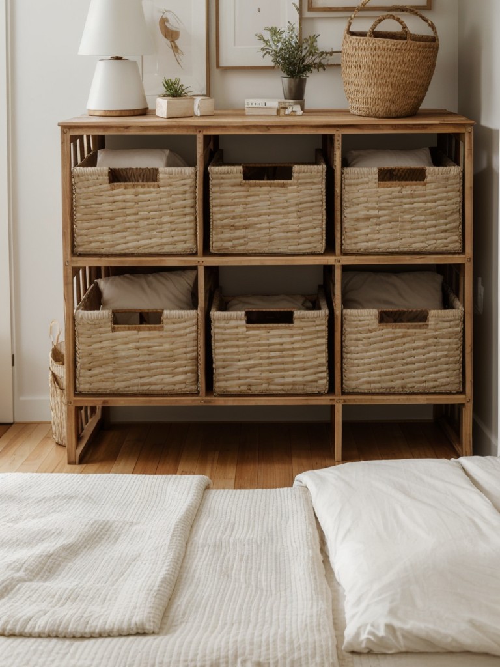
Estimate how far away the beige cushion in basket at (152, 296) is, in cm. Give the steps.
Edge pixels: (101, 301), (194, 293)
Actual size ≈ 33.7 cm
Size in pixels = √((194 - 101)² + (301 - 293)²) = 93 px
Focal length ≈ 860 px
Depth = focal length × actual size / size in pixels = 860 × 33.7 / 93 = 311.6 cm
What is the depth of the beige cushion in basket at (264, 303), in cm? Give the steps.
Edge pixels: (226, 303), (311, 302)
Actual size ≈ 31.5 cm
Size in pixels = √((311 - 226)² + (303 - 302)²) = 85 px
Depth = focal length × actual size / size in pixels = 860 × 31.5 / 85 = 318.7 cm
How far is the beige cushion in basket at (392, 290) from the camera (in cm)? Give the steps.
Edge pixels: (342, 290), (442, 291)
Actual size ≈ 36.5 cm
Size in pixels = √((442 - 342)² + (291 - 290)²) = 100 px
Depth = focal length × actual size / size in pixels = 860 × 36.5 / 100 = 313.9 cm
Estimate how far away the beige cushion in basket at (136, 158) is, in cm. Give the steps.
Edge pixels: (96, 158), (182, 158)
Actual size ≈ 29.7 cm
Size in pixels = 182 - 96 = 86 px
Depth = focal length × actual size / size in pixels = 860 × 29.7 / 86 = 297.0 cm
